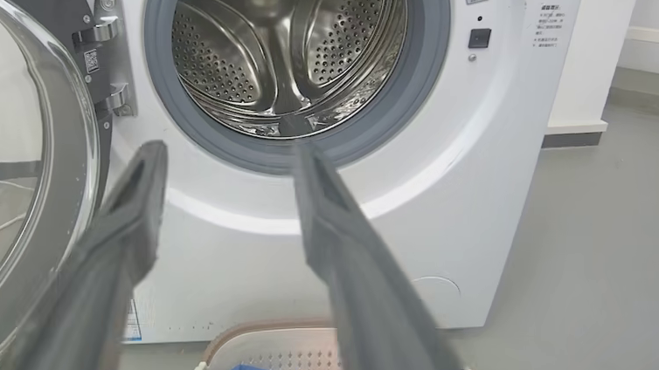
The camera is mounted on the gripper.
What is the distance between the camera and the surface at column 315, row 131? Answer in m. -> Looks like 0.566m.
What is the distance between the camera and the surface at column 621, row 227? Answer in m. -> Looks like 1.058m.
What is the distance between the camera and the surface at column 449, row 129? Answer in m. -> Looks like 0.566m.
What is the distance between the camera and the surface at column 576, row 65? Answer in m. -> Looks like 1.226m.
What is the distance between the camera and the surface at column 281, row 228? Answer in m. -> Looks like 0.583m.
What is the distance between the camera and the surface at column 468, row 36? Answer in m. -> Looks like 0.507m.
